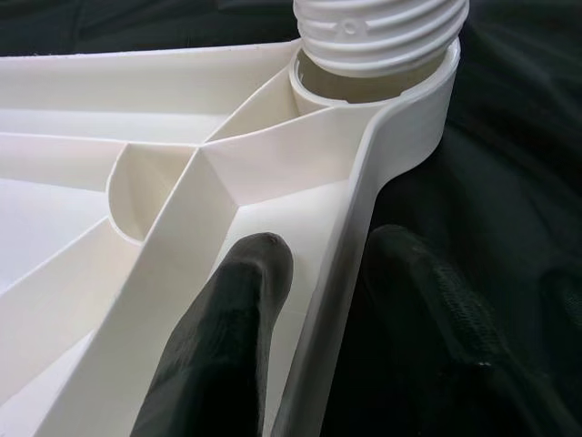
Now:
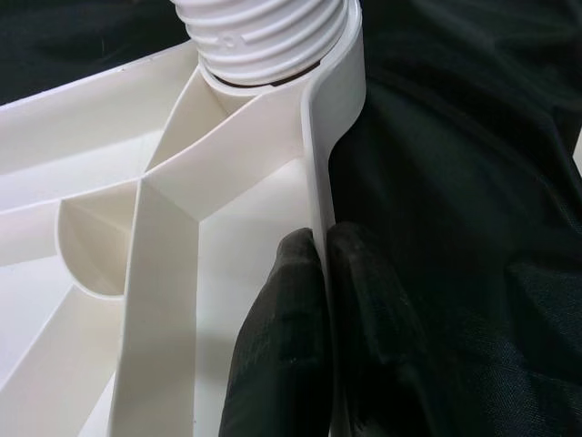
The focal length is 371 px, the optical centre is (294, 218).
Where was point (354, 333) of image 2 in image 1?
on the gripper
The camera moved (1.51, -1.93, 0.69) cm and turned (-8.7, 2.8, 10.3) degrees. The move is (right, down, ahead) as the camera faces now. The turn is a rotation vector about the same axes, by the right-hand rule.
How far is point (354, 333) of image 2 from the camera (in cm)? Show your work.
Same point in image 1: it moves with the camera, so can't triangulate
Depth ≈ 6.1 cm
